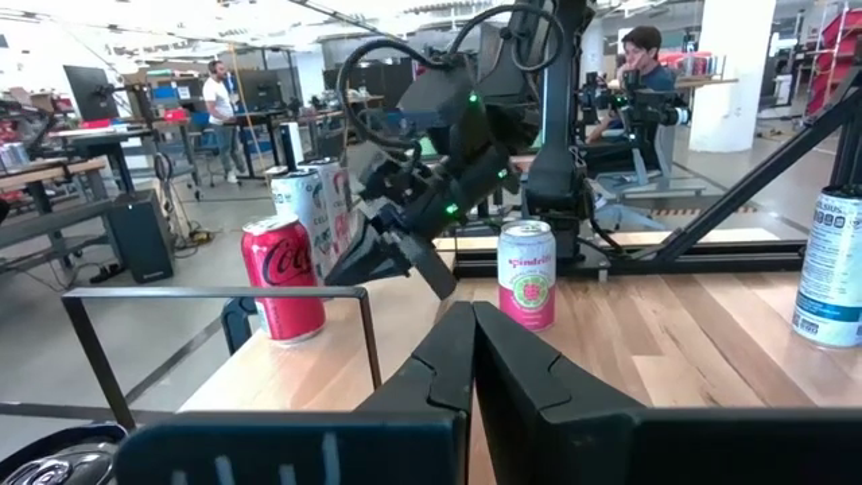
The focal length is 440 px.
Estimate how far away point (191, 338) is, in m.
2.30
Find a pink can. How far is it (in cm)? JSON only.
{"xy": [528, 244], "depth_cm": 47.4}
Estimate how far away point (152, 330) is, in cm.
241.0
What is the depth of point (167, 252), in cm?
298.8
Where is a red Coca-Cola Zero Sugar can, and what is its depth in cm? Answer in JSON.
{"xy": [276, 247], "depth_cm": 42.7}
